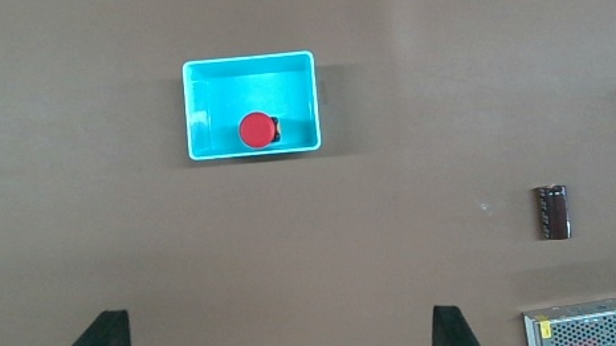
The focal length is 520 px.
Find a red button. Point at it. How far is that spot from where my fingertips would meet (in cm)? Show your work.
Where the fingertips would meet: at (284, 320), depth ~ 16.4 cm
Red button: at (257, 129), depth ~ 54.5 cm
Forward = object depth - fingertip depth = 54.5 - 16.4 = 38.1 cm
Right of the fingertips ~ -5.2 cm
Down from the fingertips ~ -5.9 cm
Total distance = sqrt(forward**2 + right**2 + down**2) = sqrt(38.1**2 + (-5.2)**2 + (-5.9)**2) = 38.9 cm
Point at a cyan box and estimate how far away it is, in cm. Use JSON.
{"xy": [207, 112], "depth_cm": 62.8}
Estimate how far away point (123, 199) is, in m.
0.625
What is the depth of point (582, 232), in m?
0.616
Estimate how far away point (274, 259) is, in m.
0.619
